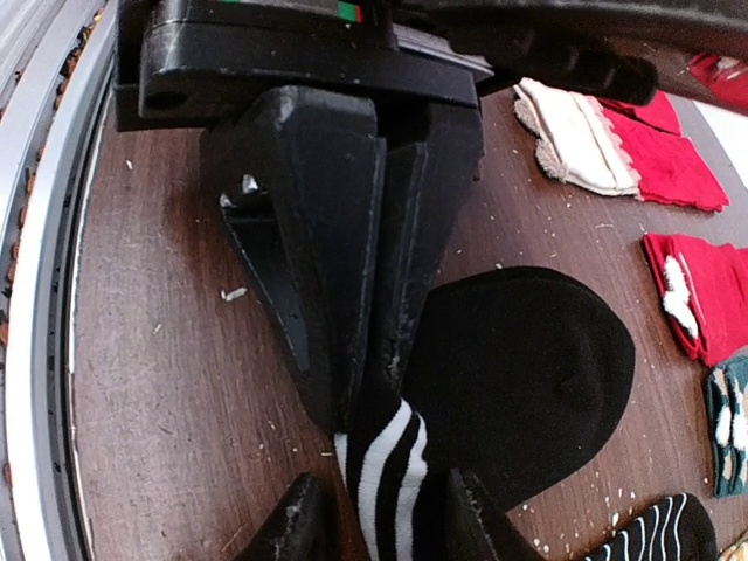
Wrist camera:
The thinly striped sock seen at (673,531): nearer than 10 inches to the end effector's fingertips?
Yes.

